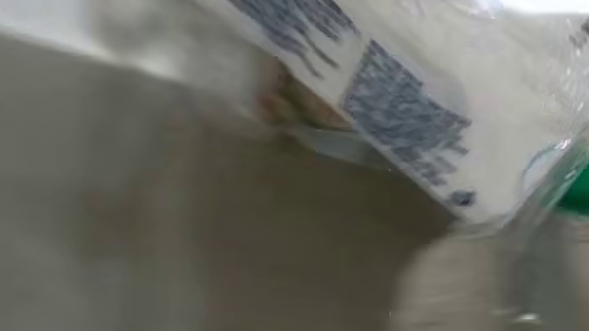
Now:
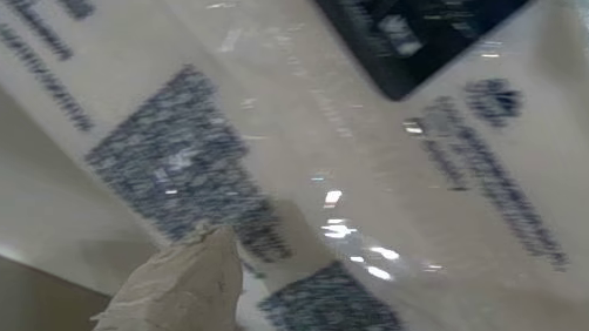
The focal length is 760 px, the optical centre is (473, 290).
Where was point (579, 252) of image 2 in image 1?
out of view
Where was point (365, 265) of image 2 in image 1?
out of view
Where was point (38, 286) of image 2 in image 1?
[151, 84]
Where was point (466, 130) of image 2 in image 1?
out of view
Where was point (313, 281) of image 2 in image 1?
out of view
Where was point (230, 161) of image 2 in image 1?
out of view
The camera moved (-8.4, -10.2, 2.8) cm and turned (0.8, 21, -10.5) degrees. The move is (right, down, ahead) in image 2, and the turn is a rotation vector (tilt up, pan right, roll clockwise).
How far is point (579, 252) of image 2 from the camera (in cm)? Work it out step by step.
Same point in image 1: out of view, so can't triangulate
Estimated depth ≈ 12.1 cm
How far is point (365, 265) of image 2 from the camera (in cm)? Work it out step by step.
Same point in image 1: out of view, so can't triangulate
Estimated depth ≈ 13.5 cm
